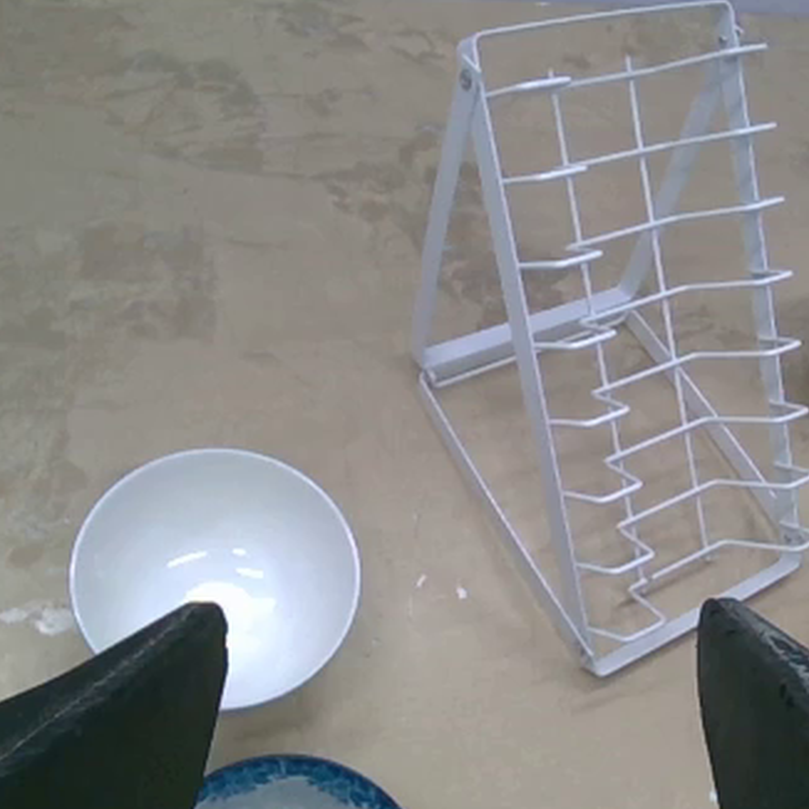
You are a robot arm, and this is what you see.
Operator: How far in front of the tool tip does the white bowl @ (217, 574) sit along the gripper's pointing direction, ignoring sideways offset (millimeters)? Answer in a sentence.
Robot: The approach-axis offset between the TCP and the white bowl @ (217, 574) is 176 mm.
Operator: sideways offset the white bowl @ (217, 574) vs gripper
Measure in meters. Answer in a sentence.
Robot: The side-to-side move that centers the gripper on the white bowl @ (217, 574) is 0.126 m to the left.
